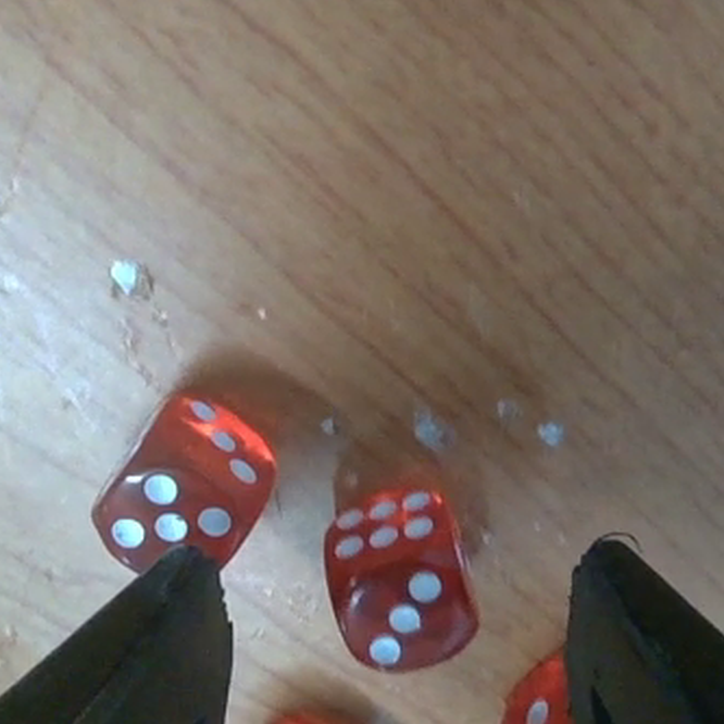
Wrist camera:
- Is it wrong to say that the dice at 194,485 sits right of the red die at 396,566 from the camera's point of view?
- yes
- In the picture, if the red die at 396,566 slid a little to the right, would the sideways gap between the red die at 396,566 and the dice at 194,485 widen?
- yes
